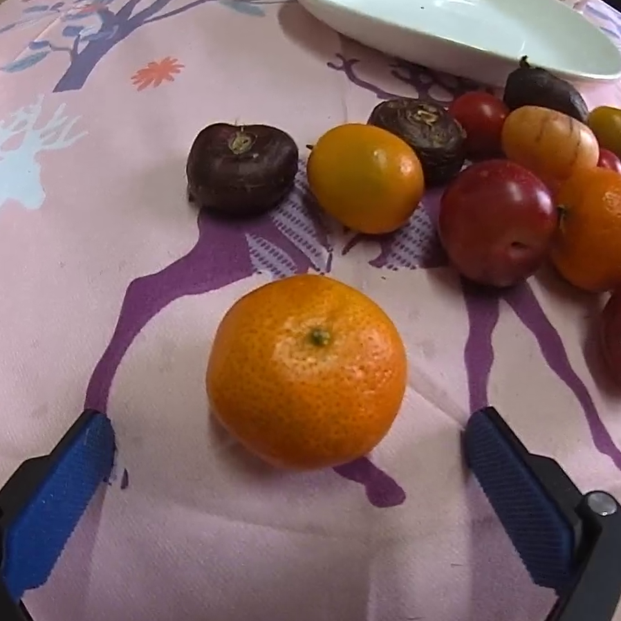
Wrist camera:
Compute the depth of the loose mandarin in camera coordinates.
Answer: The loose mandarin appears at a camera distance of 8.3 cm.
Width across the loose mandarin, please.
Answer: Edge to edge, the loose mandarin spans 4.5 cm.
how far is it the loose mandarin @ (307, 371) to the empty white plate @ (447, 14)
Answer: The distance of the loose mandarin from the empty white plate is about 32.5 cm.
